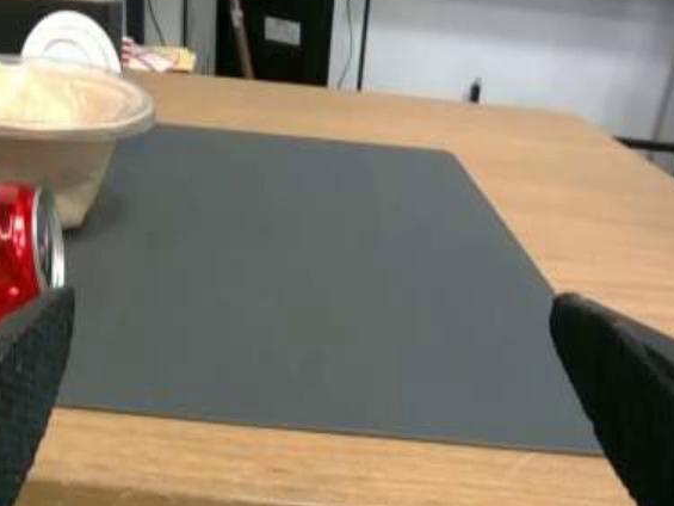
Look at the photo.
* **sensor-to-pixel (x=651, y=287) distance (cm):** 41.1
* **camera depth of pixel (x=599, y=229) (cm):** 48.5
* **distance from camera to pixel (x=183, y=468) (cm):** 22.0
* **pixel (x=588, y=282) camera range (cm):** 40.3
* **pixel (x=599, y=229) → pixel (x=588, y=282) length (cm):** 9.6
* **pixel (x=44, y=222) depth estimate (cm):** 27.5
